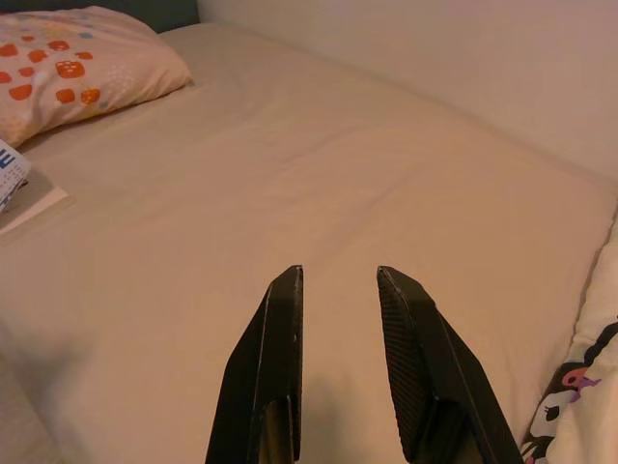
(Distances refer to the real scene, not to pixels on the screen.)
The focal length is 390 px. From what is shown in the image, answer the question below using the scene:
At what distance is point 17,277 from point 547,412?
24.30 inches

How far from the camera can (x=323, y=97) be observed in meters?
0.84

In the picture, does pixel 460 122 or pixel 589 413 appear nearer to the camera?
pixel 589 413

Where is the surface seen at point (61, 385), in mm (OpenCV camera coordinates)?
(-250, 152, 389)

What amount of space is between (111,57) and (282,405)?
0.89 meters

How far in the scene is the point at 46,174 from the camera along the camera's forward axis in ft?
2.06

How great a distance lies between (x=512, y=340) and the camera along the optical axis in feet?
1.55

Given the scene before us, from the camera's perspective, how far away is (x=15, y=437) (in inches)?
13.98

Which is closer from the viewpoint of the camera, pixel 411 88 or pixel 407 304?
pixel 407 304

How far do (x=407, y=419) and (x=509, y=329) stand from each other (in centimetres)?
46.4

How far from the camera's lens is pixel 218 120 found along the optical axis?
0.77 meters

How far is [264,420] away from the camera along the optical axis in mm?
65

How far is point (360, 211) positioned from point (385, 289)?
1.632 feet

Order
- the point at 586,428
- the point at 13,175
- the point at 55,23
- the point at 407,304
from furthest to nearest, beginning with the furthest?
the point at 55,23
the point at 13,175
the point at 586,428
the point at 407,304

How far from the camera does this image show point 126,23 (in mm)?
883

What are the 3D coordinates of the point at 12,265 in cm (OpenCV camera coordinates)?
(-38.6, 4.4, 50.2)

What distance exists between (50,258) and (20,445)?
0.763 ft

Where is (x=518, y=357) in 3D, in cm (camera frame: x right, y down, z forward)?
(23.3, 14.6, 45.9)

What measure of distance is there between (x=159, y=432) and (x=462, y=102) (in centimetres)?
80.3

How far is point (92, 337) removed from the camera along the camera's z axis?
0.43m

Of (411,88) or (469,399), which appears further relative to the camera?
(411,88)

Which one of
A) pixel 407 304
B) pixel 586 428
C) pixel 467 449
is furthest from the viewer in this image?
pixel 586 428

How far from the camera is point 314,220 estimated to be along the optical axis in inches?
22.45
